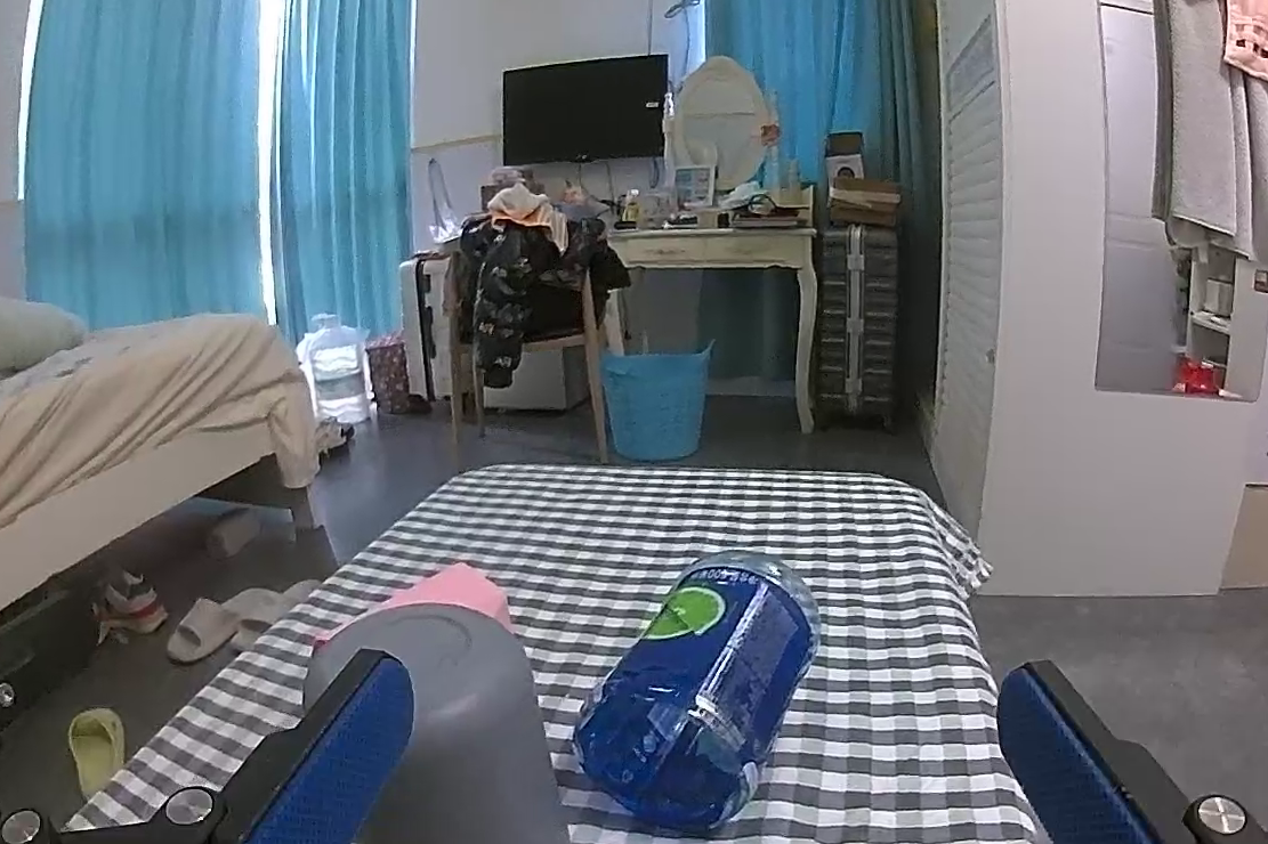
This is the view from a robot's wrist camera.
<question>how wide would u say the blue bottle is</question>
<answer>Roughly 60 millimetres.</answer>
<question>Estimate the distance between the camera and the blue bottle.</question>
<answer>About 217 millimetres from the camera.</answer>
